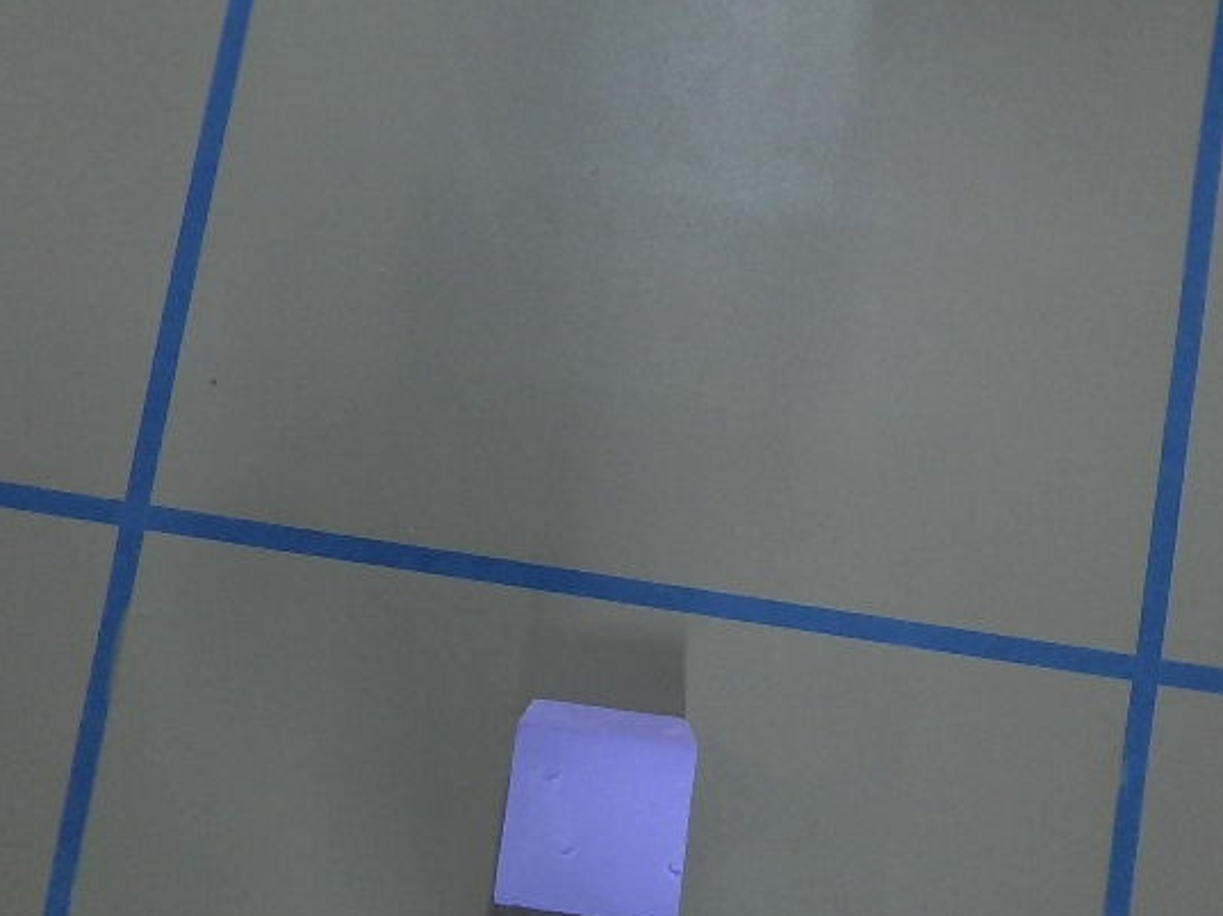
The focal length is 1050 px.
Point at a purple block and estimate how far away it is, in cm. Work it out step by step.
Position in the image: (595, 837)
Edges: (584, 915), (611, 710)
Size in pixels = sqrt((611 - 584)**2 + (915 - 710)**2) = 207 px
True size ~ 7.0 cm
Distance = focal length * true size / size in pixels = 1050 * 7.0 / 207 = 35.5 cm
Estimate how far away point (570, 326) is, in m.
0.415
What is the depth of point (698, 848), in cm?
40.4
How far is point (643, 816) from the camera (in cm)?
34.5
